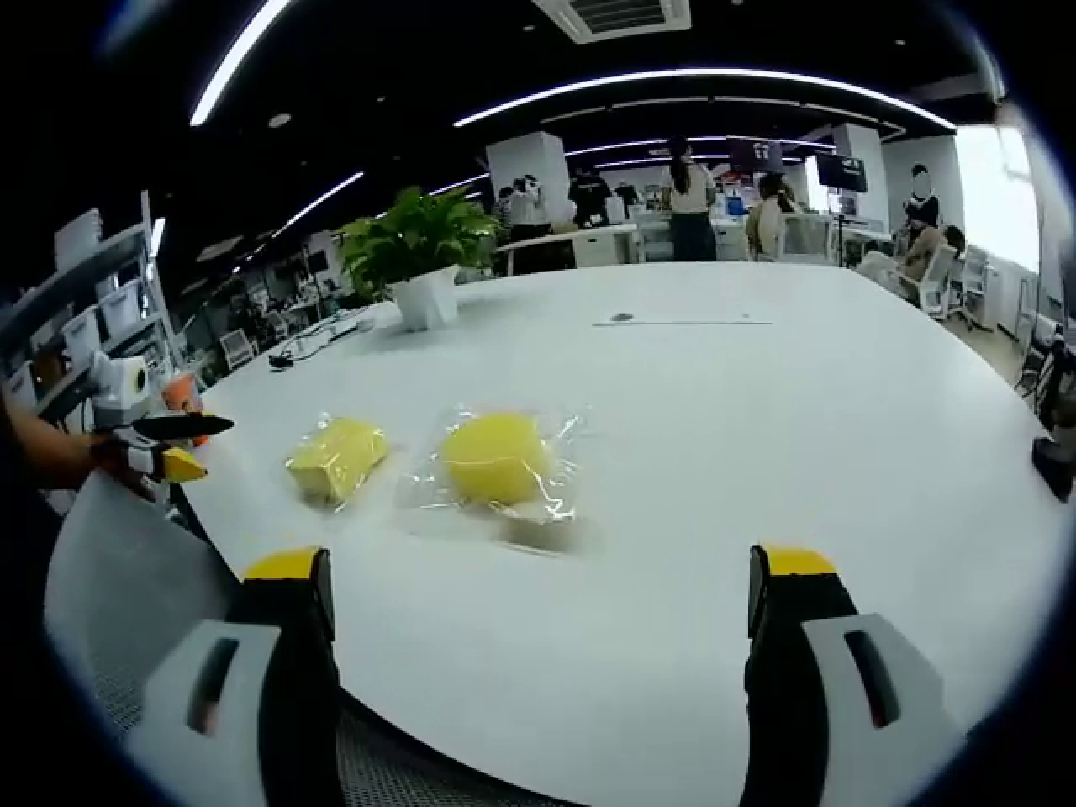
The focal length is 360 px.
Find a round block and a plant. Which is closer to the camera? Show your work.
Round block: pixel (491, 458), depth ~ 24.3 cm
Plant: pixel (412, 253), depth ~ 68.1 cm
Compare the depths: 24.3 < 68.1
Closer to the camera: round block
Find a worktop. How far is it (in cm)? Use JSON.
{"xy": [807, 437], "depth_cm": 23.5}
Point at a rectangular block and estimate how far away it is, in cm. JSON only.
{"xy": [338, 458], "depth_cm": 28.8}
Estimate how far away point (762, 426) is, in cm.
26.5
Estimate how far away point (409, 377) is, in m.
0.544
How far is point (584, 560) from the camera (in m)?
0.196
